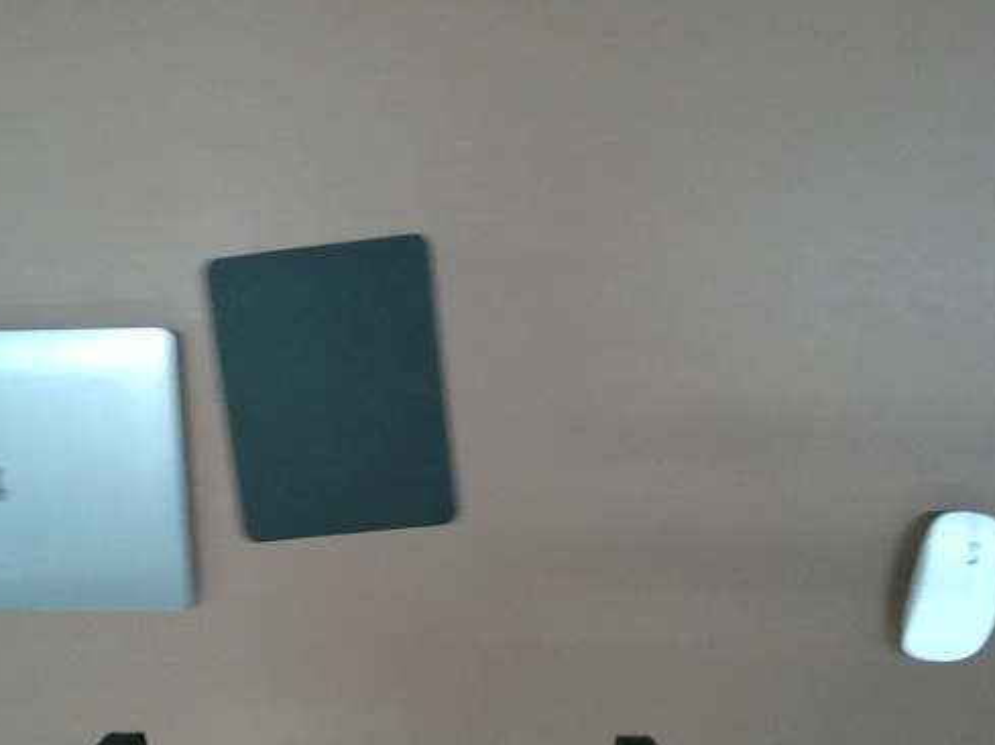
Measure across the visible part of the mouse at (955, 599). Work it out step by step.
True size ≈ 11.2 cm
Edge pixels: (942, 660), (975, 511)
Size in pixels = √((975 - 942)² + (660 - 511)²) = 153 px
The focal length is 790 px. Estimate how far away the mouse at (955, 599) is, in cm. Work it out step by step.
Depth = focal length · true size / size in pixels = 790 · 11.2 / 153 = 57.8 cm
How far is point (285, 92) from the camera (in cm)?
53.8
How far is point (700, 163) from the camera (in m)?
0.535
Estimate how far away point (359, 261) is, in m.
0.554
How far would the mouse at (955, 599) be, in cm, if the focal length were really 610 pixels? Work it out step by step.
Depth = focal length · true size / size in pixels = 610 · 11.2 / 153 = 44.7 cm
